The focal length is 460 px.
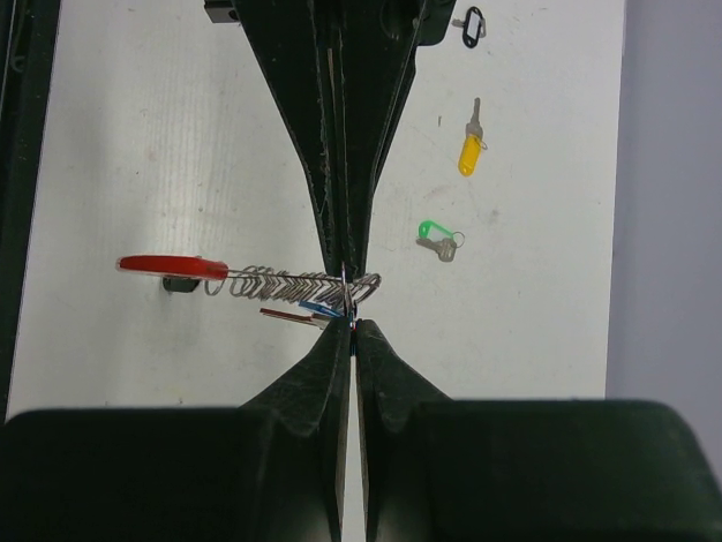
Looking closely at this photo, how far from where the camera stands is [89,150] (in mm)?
316

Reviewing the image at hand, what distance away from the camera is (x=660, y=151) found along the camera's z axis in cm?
64.6

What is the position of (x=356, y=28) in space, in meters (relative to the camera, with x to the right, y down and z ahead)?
(-0.001, -0.055, 0.102)

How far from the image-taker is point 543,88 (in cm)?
58.8

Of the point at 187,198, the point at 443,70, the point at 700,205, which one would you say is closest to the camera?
the point at 187,198

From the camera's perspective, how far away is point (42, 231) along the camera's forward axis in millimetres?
301

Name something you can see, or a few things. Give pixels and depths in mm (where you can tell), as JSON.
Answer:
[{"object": "black-tagged key", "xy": [469, 23], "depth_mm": 516}, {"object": "yellow-tagged key", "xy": [469, 151], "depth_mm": 515}, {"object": "green-tagged key", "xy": [431, 236], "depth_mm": 484}, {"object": "keyring", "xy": [288, 280]}]

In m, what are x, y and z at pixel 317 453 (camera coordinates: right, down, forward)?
(-0.005, 0.023, 0.057)

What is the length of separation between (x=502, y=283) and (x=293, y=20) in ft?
1.588

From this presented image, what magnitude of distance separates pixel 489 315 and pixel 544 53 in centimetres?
35.4

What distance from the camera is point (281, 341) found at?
39.2cm

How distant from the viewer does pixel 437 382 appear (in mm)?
487

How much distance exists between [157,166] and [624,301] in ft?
2.115

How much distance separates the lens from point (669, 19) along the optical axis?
0.655 m

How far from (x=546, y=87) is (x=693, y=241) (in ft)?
0.932

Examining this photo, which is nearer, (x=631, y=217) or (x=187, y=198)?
(x=187, y=198)

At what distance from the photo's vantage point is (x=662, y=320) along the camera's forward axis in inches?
24.39
